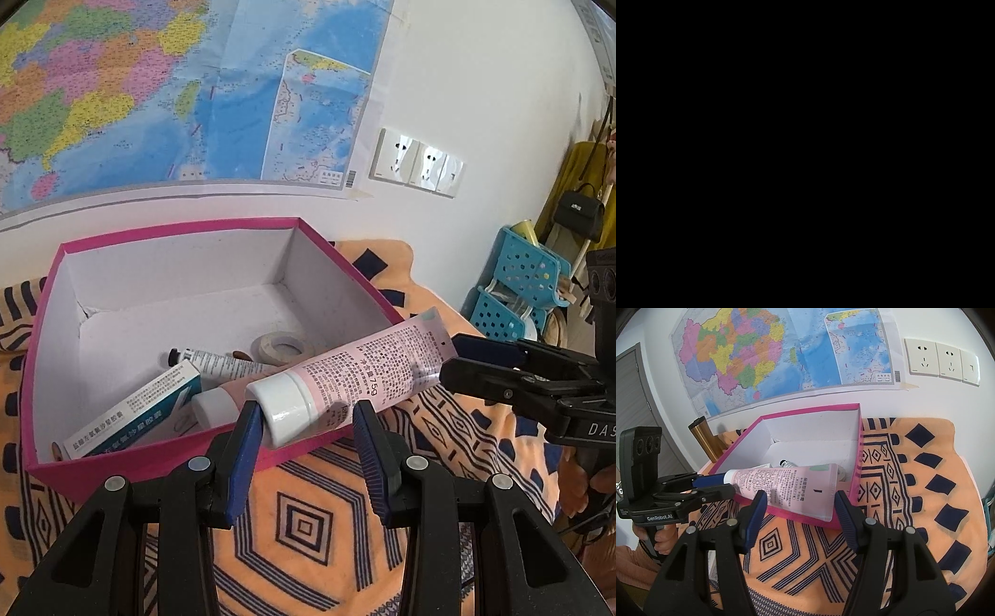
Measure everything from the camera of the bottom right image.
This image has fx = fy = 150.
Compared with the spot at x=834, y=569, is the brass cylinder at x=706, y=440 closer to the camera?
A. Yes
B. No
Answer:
B
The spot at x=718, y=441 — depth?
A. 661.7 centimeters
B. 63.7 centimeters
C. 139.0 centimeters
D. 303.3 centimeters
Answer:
B
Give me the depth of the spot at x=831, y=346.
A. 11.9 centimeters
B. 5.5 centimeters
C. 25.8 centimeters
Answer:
C
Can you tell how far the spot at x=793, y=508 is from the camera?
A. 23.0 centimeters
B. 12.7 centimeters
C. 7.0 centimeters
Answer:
B
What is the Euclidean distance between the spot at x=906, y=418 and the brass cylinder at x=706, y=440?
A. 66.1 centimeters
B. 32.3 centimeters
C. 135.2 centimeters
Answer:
A
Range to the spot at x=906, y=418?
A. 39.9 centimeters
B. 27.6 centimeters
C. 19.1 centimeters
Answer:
B
